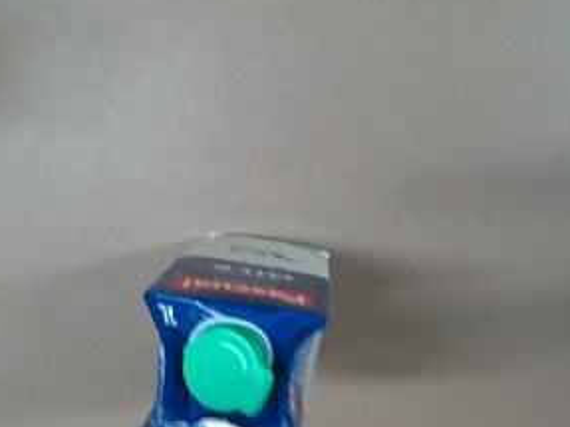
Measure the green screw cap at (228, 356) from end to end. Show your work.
Actual span ≈ 3.3 cm
Endpoints: (228, 322), (228, 412)
Apparent span = 412 − 322 = 90 px
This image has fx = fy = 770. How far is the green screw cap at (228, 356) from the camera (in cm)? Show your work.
Depth = focal length × actual span / apparent span = 770 × 3.3 / 90 = 28.2 cm
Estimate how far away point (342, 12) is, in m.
0.45
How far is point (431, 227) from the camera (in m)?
0.47
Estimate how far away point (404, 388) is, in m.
0.49
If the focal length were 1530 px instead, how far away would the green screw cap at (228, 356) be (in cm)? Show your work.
Depth = focal length × actual span / apparent span = 1530 × 3.3 / 90 = 56.1 cm
